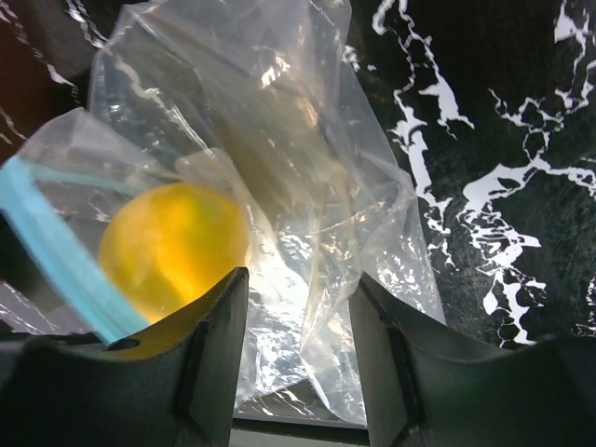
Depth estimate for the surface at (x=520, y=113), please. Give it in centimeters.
Roughly 12.1 centimeters.

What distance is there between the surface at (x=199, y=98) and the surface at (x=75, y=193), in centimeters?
Roughly 12.1 centimeters.

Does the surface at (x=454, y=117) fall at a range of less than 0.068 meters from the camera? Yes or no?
No.

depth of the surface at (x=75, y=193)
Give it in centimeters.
Roughly 21.9 centimeters.

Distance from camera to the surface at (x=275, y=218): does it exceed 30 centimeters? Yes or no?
No.

